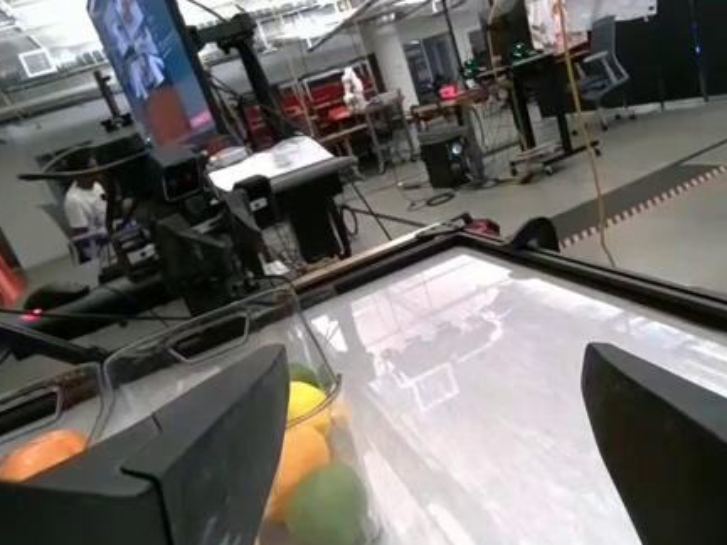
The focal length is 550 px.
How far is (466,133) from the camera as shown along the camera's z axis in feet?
16.553

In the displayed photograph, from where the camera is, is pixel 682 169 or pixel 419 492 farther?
pixel 682 169

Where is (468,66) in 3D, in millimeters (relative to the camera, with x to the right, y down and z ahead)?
(951, -1854, 4932)

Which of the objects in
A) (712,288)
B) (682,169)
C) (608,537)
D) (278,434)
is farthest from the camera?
(682,169)

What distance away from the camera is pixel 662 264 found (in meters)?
2.781

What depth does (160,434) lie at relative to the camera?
0.071 m

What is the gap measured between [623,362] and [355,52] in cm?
566.3

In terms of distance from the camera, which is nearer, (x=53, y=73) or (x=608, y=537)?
(x=608, y=537)

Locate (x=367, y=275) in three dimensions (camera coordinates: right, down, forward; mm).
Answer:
(7, 4, 822)

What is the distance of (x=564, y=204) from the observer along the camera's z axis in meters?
3.978

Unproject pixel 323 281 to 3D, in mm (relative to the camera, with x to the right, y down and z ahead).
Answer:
(-60, 15, 851)

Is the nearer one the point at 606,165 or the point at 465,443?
the point at 465,443

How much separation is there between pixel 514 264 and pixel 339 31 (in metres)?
5.004

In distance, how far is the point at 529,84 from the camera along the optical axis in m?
4.874

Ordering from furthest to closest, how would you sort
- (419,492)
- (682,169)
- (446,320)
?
(682,169) > (446,320) > (419,492)

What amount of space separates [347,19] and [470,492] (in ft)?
17.683

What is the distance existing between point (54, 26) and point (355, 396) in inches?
218.42

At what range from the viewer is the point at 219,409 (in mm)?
78

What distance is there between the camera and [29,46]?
15.805ft

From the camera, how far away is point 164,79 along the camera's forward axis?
1.066 metres

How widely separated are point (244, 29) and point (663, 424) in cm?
138.5

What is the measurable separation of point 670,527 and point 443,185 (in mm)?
5318

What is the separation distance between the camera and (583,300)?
1.770 ft
